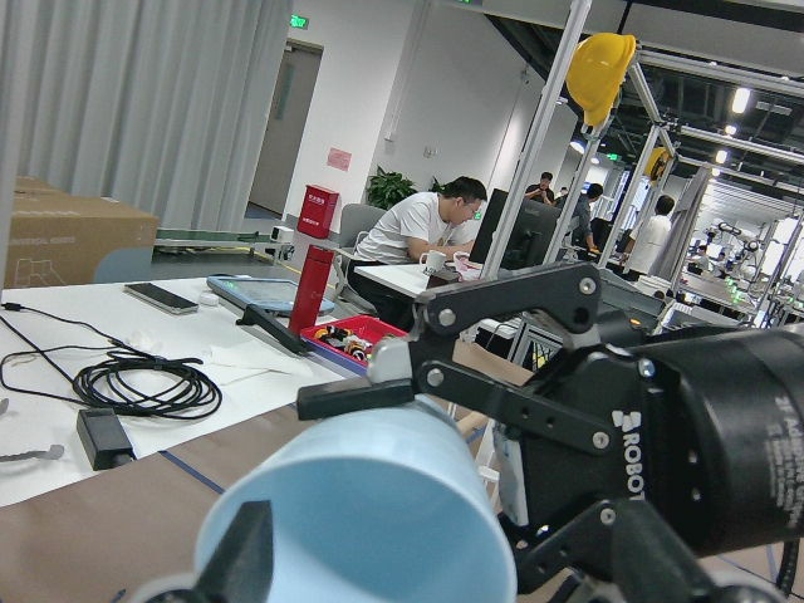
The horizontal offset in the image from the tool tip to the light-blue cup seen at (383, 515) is 2 centimeters left.
